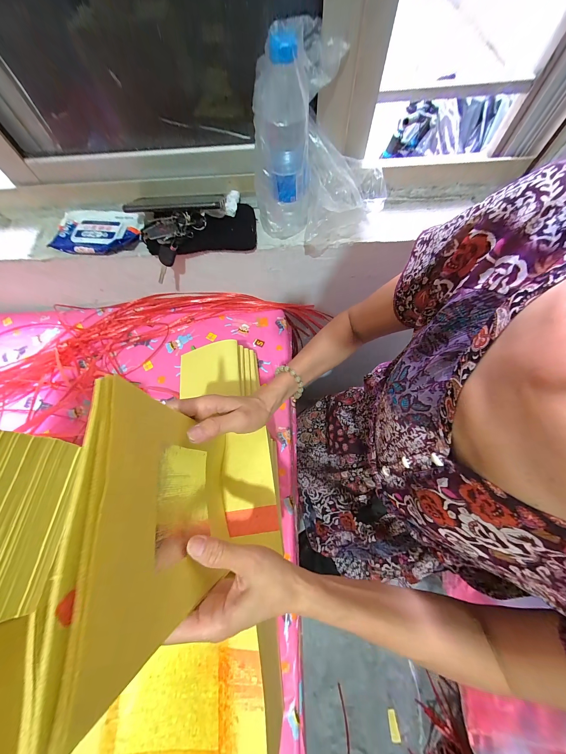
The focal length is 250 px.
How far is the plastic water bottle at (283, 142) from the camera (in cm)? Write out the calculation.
Edge pixels: (280, 20), (280, 239)
Real size ~ 33.7 cm
Size in the image = 239 - 20 = 219 px
Depth = focal length * real size / size in the image = 250 * 33.7 / 219 = 38.5 cm
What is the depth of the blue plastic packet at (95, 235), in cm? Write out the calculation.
Edge pixels: (54, 235), (141, 238)
Real size ~ 17.1 cm
Size in the image = sqrt((141 - 54)**2 + (238 - 235)**2) = 87 px
Depth = focal length * real size / size in the image = 250 * 17.1 / 87 = 49.1 cm
